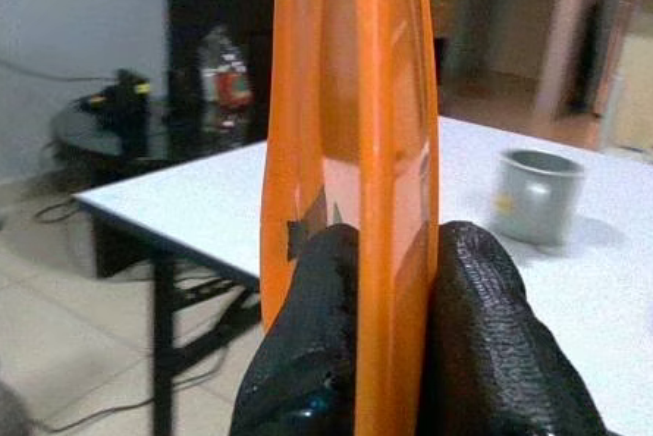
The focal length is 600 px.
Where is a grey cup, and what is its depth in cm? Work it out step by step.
Location: (536, 194)
Endpoints: (496, 187), (574, 207)
Size in pixels = √((574 − 496)² + (207 − 187)²) = 81 px
Physical size ≈ 7.9 cm
Distance = focal length × physical size / size in pixels = 600 × 7.9 / 81 = 58.5 cm
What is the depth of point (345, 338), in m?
0.067
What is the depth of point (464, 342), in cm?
6.6
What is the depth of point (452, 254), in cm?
8.0
